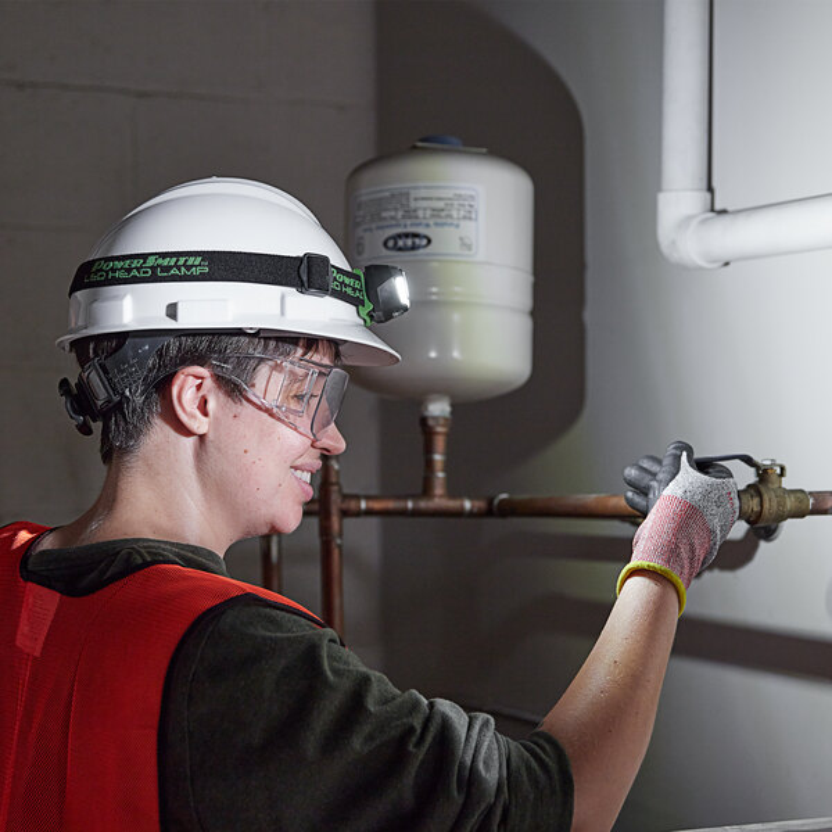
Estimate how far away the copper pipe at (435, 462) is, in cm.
200.6
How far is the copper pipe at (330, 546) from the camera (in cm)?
198.6
